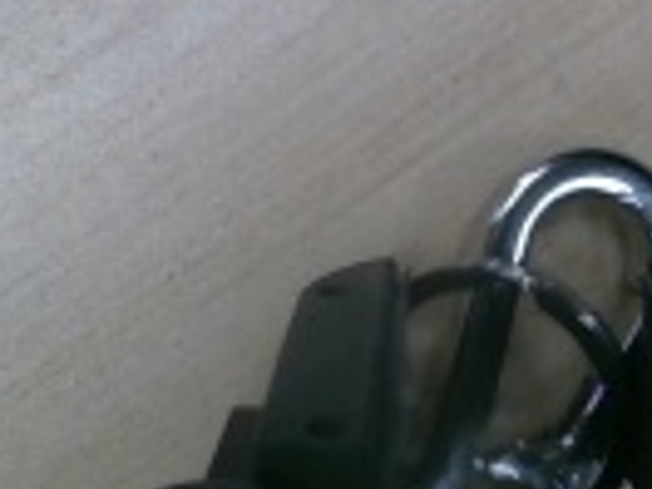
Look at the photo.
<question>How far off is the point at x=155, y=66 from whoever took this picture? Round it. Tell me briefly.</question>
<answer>Approximately 11 cm.</answer>
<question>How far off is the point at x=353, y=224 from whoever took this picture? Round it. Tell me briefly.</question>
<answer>Approximately 11 cm.</answer>
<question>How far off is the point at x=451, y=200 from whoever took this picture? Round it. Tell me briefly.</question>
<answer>Approximately 11 cm.</answer>
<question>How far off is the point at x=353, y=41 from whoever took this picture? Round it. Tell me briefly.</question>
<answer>Approximately 11 cm.</answer>
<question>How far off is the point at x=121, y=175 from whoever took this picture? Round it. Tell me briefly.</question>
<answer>Approximately 11 cm.</answer>
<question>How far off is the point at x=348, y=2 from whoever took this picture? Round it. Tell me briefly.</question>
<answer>Approximately 11 cm.</answer>
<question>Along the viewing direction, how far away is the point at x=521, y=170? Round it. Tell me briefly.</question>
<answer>I'd estimate 11 cm.</answer>
